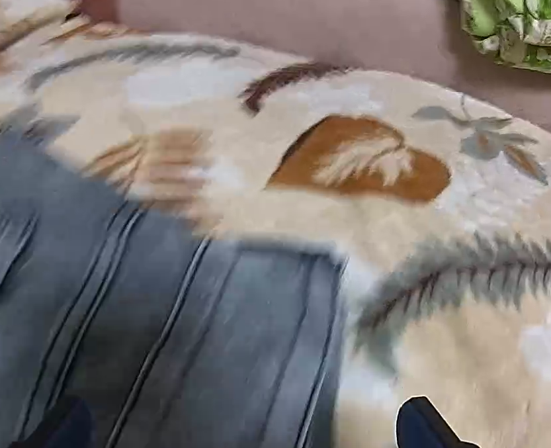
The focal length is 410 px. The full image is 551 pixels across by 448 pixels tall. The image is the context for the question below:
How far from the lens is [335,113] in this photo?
359 millimetres

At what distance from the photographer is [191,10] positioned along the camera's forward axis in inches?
18.42

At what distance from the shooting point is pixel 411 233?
0.269 m

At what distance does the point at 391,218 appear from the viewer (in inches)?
10.86

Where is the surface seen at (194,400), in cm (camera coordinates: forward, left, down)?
(13.9, 3.0, 6.5)

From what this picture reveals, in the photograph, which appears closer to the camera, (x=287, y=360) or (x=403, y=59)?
(x=287, y=360)

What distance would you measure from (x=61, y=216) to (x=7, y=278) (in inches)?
1.56

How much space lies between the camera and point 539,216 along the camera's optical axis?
31.3 centimetres

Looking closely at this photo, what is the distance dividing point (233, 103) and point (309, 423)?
0.912 ft

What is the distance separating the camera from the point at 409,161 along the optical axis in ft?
1.079

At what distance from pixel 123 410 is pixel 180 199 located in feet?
0.503

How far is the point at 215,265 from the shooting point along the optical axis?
17.5 centimetres

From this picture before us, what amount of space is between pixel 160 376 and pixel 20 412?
0.057 meters

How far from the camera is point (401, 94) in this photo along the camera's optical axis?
41.8 cm

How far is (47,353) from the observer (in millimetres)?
131

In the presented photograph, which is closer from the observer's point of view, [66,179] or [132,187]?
[66,179]

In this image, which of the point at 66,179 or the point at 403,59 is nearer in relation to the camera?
the point at 66,179

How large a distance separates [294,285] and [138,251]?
0.071 m

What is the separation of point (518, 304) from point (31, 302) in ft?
0.929

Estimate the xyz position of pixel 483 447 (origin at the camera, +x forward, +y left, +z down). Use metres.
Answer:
(0.171, -0.114, 0.112)

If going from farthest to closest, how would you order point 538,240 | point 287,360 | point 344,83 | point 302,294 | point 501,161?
point 344,83, point 501,161, point 538,240, point 302,294, point 287,360

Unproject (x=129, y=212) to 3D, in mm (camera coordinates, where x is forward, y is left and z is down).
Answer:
(182, 67, -7)

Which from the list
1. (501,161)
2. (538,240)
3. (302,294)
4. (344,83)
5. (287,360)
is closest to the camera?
(287,360)
